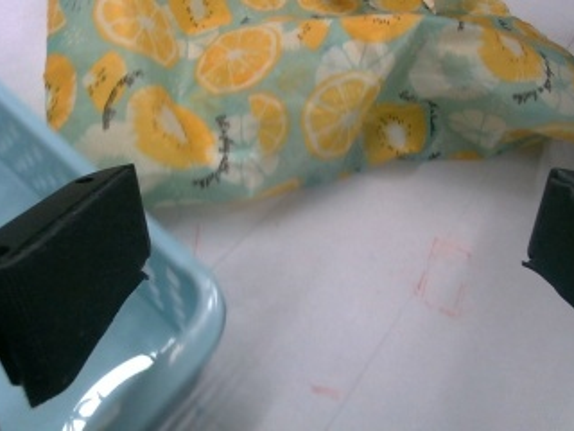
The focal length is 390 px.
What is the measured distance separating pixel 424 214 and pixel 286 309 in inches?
4.21

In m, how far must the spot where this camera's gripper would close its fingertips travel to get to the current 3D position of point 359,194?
0.140

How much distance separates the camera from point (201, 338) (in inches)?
4.29

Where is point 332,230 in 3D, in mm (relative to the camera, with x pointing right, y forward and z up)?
(27, 227, -9)

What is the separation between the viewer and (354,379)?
186 mm

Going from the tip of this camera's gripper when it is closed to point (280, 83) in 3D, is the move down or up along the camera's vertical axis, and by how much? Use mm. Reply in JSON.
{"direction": "up", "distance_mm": 65}

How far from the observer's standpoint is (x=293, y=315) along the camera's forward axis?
0.199m

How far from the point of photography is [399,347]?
7.71 inches

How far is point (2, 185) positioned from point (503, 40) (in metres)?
0.278

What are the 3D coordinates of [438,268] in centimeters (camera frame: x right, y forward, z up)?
(8.9, 22.2, -3.1)

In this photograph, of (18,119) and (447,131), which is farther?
(447,131)

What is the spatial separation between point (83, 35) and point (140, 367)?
0.525 feet

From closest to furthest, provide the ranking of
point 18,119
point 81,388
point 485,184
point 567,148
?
1. point 18,119
2. point 81,388
3. point 485,184
4. point 567,148

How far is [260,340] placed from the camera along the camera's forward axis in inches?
7.52

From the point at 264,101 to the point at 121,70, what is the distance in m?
0.070

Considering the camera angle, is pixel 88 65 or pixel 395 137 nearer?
pixel 88 65

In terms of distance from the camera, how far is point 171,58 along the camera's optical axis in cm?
22.3

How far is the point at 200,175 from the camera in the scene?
7.52 inches

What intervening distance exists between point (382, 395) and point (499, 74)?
0.575 feet

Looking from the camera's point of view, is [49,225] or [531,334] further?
[531,334]

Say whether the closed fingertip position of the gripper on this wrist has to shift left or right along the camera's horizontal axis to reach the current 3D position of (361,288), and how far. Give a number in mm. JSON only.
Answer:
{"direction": "right", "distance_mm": 29}

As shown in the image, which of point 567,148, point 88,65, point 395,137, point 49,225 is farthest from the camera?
point 567,148

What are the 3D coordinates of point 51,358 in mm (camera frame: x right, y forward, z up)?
(-37, 63, -22)

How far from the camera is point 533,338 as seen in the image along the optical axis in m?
0.206

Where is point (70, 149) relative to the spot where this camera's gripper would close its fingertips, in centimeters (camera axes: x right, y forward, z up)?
(-8.4, 2.8, 1.7)

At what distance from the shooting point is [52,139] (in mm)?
137

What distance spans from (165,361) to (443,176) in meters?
0.216
